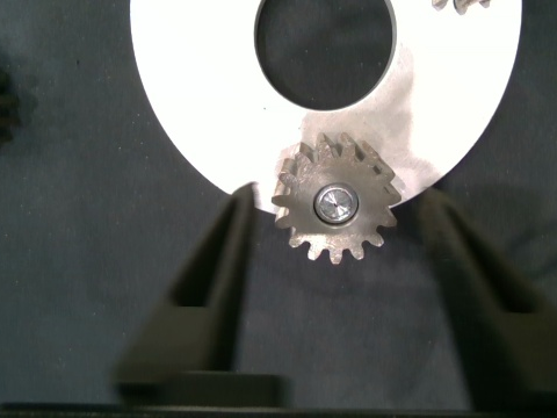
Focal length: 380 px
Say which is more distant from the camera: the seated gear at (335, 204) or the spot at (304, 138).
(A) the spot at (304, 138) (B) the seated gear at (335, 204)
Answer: A
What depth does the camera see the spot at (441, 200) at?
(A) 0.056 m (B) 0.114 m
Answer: B
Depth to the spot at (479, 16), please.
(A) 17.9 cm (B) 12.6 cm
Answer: B
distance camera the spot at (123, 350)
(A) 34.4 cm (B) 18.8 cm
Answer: B
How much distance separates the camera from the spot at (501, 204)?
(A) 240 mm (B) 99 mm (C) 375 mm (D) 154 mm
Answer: D
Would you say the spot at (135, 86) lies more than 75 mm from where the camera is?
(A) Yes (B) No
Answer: A
